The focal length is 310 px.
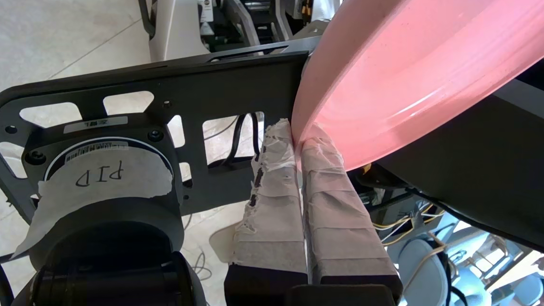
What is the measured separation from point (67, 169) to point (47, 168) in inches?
1.11

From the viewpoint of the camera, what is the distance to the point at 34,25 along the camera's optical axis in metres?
0.863

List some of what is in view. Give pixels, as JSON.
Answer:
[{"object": "pink plate", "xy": [422, 56]}]

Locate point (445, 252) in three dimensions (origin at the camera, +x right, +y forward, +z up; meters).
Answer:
(0.843, 1.499, -0.484)

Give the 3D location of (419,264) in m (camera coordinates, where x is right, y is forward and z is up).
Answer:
(0.719, 1.498, -0.543)

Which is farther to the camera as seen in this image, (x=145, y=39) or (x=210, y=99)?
(x=145, y=39)

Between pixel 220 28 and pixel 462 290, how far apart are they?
78.54 inches

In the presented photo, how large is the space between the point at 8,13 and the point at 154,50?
41.4 centimetres

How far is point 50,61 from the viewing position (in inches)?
36.60

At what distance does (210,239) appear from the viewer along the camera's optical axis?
1670mm

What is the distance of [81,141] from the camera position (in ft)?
0.663

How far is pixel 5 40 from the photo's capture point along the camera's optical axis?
0.862 meters

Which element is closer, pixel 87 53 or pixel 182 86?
pixel 182 86

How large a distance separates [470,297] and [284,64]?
2.218 meters

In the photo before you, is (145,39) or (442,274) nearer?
(145,39)

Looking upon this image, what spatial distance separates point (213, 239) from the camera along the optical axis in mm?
1681

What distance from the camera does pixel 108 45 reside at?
3.145 ft

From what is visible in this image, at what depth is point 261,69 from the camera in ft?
0.792
